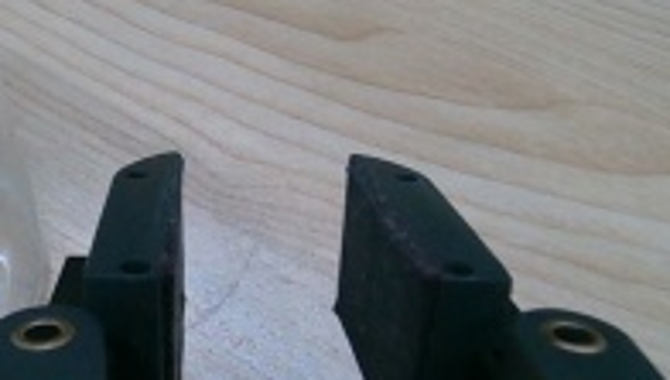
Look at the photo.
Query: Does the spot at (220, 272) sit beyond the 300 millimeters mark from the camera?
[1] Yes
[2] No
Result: [2] No
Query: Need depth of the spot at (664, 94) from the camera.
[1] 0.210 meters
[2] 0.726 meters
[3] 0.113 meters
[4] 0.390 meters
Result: [1] 0.210 meters
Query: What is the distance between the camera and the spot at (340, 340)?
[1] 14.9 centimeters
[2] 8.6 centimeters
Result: [1] 14.9 centimeters
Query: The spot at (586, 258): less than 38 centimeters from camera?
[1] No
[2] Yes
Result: [2] Yes
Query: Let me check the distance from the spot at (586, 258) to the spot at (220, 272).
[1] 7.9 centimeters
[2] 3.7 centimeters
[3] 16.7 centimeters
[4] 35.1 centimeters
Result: [1] 7.9 centimeters
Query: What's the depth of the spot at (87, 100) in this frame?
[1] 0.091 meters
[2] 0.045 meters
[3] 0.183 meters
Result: [3] 0.183 meters
